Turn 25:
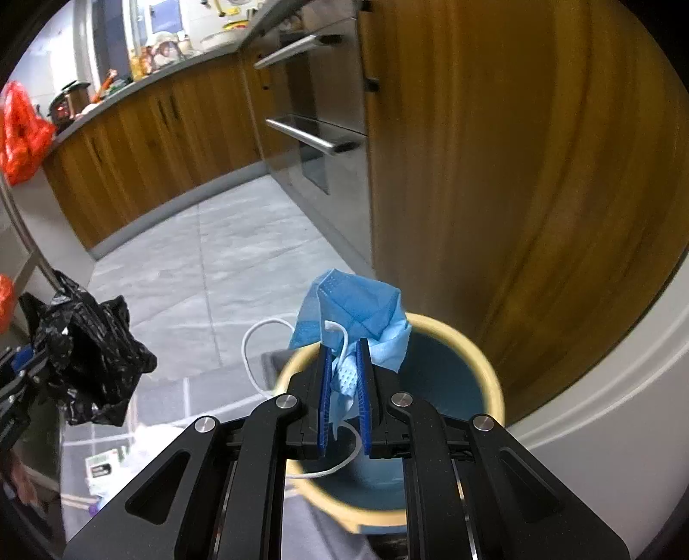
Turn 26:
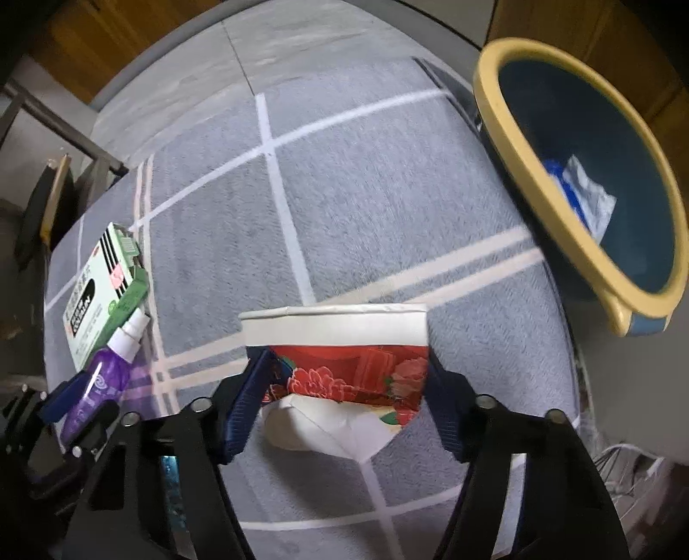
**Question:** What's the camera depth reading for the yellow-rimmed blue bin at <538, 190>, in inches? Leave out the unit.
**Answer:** 4

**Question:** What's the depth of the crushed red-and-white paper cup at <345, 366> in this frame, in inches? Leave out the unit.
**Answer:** 4

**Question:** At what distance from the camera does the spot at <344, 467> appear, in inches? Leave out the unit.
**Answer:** 5

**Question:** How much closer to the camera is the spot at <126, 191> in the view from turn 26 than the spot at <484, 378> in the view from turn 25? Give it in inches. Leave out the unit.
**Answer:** 4

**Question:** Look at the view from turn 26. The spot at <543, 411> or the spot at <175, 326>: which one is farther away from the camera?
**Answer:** spot at <175, 326>

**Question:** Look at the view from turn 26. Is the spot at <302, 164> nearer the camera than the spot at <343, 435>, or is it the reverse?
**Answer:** spot at <343, 435>

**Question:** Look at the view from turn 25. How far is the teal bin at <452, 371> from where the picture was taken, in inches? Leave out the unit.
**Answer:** 13

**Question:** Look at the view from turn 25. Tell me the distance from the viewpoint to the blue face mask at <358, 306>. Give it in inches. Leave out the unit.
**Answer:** 5

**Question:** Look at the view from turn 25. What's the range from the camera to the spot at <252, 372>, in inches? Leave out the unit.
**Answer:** 13

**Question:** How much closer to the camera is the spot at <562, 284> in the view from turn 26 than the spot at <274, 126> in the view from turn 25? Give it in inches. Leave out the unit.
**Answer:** 22

